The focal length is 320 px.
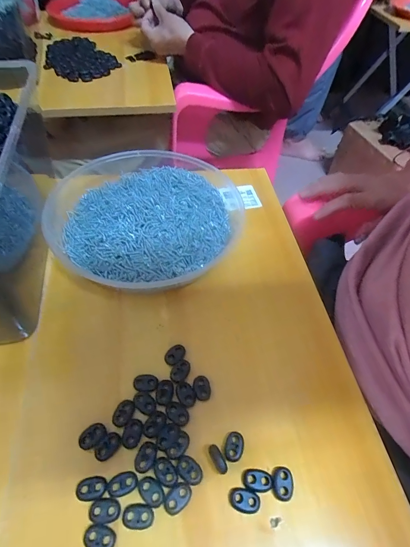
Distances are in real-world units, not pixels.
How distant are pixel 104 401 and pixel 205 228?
0.707ft

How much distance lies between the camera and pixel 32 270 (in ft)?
1.19

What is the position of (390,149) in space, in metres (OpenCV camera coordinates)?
(0.611, -0.407, 1.058)

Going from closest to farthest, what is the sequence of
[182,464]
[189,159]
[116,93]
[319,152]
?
[182,464] → [189,159] → [116,93] → [319,152]

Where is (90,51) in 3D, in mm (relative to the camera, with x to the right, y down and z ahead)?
(-260, -504, 729)

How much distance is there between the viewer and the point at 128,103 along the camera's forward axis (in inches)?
29.59

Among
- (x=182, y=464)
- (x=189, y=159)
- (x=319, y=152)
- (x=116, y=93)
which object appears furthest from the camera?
(x=319, y=152)

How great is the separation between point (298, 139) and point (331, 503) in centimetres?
134.0

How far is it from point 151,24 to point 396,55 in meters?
1.36

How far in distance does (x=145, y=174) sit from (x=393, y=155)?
95.6 cm

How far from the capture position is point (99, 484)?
241 millimetres

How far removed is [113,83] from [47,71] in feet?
0.43

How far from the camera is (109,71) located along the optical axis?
2.278 feet

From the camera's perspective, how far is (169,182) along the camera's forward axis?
1.432 ft

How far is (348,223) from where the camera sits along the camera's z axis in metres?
0.45

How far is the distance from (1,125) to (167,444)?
34.6cm

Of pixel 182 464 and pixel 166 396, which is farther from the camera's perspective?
pixel 166 396

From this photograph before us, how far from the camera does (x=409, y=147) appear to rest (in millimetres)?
1040

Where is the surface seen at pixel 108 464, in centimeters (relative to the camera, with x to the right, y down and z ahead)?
(-7.5, 14.8, 25.0)

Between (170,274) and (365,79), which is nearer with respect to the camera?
(170,274)

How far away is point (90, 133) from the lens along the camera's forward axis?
65.9 centimetres

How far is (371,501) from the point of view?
25.0 cm

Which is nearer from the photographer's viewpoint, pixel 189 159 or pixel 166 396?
pixel 166 396
